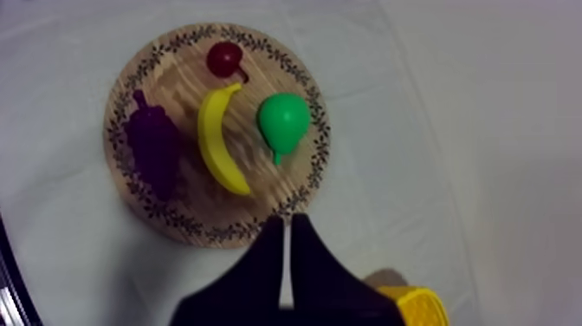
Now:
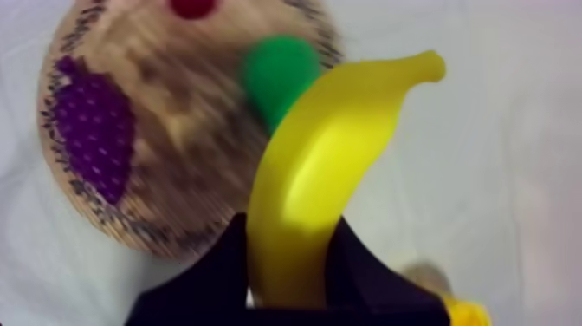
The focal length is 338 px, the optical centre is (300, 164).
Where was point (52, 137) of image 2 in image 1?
[114, 150]
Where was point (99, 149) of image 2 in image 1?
[162, 158]
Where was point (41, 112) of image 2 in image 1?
[106, 130]
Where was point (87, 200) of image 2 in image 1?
[139, 199]
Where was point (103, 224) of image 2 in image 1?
[151, 218]
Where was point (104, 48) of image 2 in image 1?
[158, 90]
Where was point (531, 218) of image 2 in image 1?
[475, 234]
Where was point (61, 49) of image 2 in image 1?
[126, 85]
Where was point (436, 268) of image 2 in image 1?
[397, 272]
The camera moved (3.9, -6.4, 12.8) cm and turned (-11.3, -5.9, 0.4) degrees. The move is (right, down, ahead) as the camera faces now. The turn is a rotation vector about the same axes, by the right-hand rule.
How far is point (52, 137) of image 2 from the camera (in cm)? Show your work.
Same point in image 1: (114, 150)
Lens distortion: too large to triangulate
Estimated depth ≈ 24.5 cm
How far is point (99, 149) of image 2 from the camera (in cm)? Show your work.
Same point in image 1: (162, 158)
Lens distortion: too large to triangulate
Estimated depth ≈ 22.6 cm
